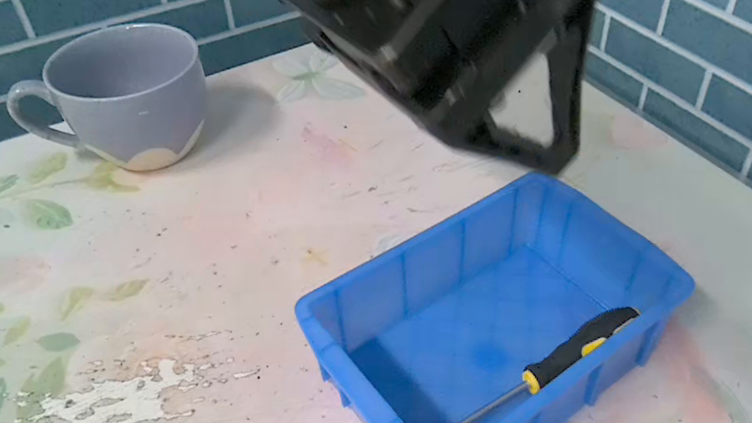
Is the mug more than 20 cm wide, edge to edge? No
Depth to the blue bin, please. 42.2 cm
Need depth of the mug from the camera. 47.7 cm
Taking depth into account, what's the distance between the blue bin located at column 430, row 324 and the mug located at column 110, row 105? 29.5 cm
